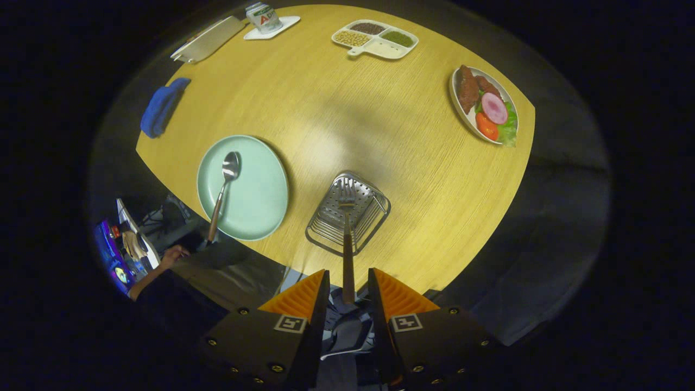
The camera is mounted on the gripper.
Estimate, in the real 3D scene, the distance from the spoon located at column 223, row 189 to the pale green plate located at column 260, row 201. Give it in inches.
Approx. 3.5 inches
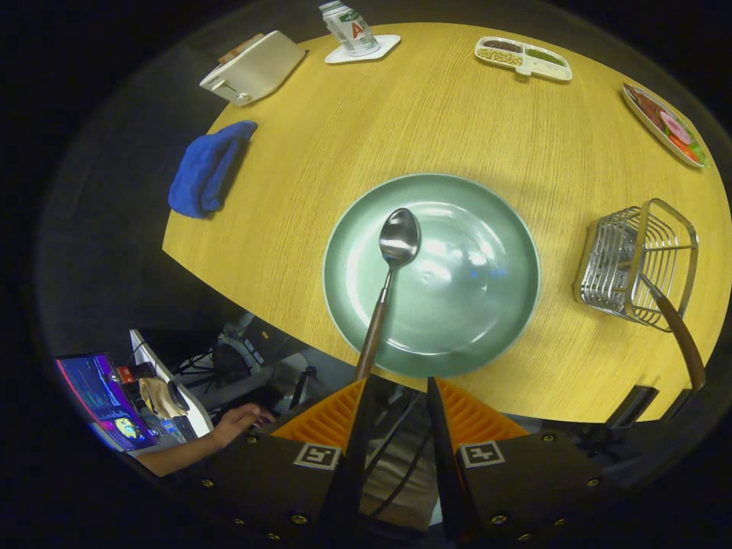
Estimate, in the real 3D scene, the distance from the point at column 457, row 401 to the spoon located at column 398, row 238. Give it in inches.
Approx. 7.3 inches
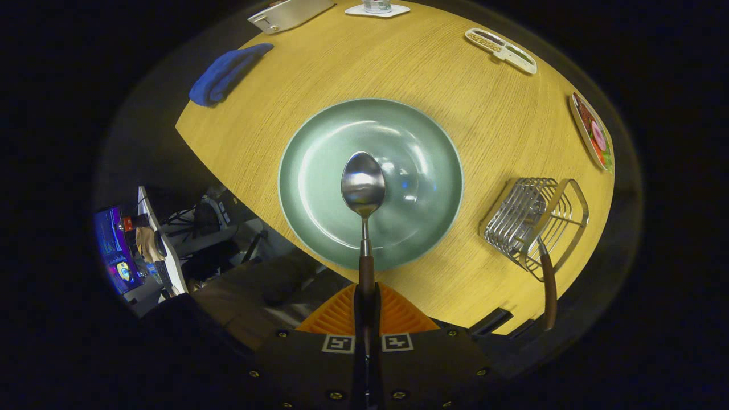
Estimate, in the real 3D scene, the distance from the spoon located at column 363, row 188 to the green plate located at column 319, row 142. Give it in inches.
Approx. 3.8 inches
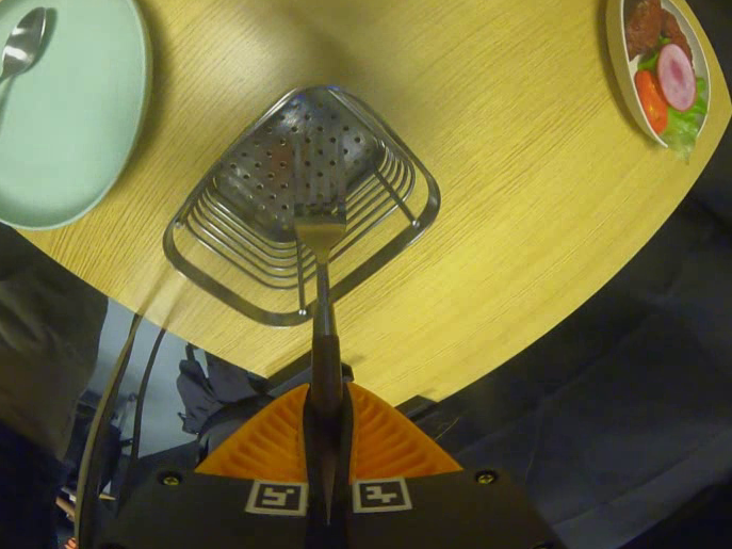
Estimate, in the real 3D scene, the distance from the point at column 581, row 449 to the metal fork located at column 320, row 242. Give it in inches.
Approx. 28.6 inches
